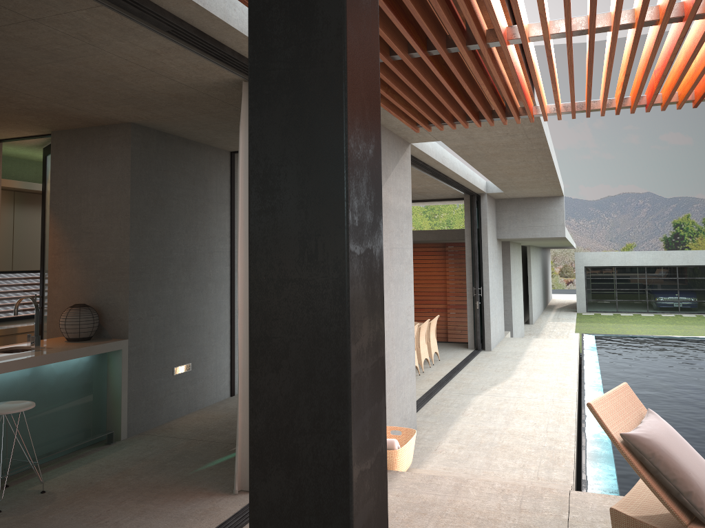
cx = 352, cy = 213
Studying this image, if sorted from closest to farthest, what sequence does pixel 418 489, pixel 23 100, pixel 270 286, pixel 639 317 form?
1. pixel 270 286
2. pixel 418 489
3. pixel 23 100
4. pixel 639 317

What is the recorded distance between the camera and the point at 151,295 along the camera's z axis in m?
5.99

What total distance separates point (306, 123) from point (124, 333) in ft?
18.2

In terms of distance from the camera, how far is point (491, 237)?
43.5ft

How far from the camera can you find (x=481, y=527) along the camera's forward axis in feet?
12.1

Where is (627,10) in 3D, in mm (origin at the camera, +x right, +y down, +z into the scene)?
(1410, -1039, 3118)

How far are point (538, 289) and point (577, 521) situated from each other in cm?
2381

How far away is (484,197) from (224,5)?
10026 mm

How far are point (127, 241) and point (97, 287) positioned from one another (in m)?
0.56

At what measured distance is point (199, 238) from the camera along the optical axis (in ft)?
22.2

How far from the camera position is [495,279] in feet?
44.3

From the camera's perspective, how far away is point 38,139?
6574mm

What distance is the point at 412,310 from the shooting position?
22.6ft

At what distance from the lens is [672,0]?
2.74 metres

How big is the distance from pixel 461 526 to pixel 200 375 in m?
3.80

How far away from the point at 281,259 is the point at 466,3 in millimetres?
2407

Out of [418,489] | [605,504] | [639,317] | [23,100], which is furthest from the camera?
[639,317]

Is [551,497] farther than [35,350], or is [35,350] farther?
[35,350]

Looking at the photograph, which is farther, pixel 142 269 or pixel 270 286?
pixel 142 269

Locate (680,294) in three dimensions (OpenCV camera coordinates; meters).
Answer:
(14.38, 3.58, 26.67)

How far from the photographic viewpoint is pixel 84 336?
5.55 m

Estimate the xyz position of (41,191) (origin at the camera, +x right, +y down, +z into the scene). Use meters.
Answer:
(-3.74, -0.26, 7.33)

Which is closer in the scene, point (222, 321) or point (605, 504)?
point (605, 504)
